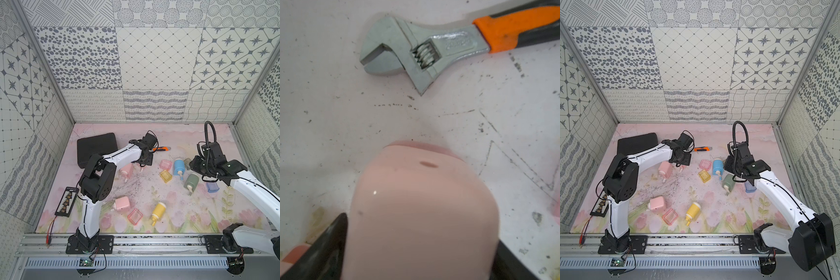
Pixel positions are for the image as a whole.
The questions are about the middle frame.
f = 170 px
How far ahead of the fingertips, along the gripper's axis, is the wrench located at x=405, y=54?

6.1cm

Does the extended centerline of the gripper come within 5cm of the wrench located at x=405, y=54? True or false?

False

